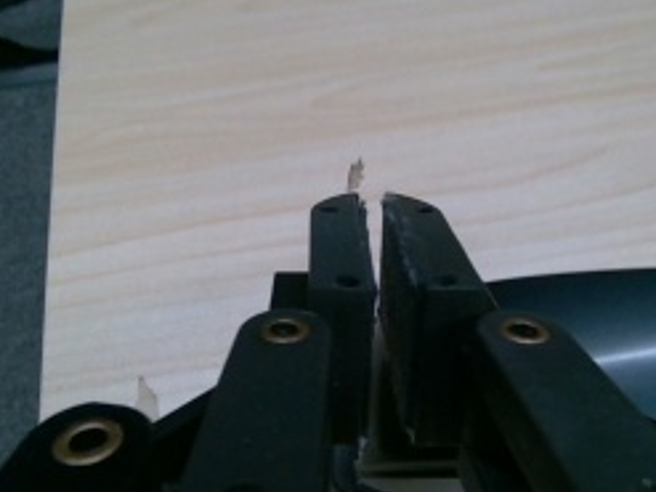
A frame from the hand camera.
3D dist point (205, 102) to point (463, 91) = 10.7 centimeters
nearer of point (17, 171) and point (73, 370) = point (73, 370)
estimated depth of point (317, 54) = 25.4 centimeters
nearer the camera, point (375, 59) or point (57, 312) = point (57, 312)
point (205, 102) z-depth = 23.8 centimeters
point (463, 91) camera depth = 24.1 centimeters
point (73, 370) to point (57, 312) dist = 2.2 centimeters
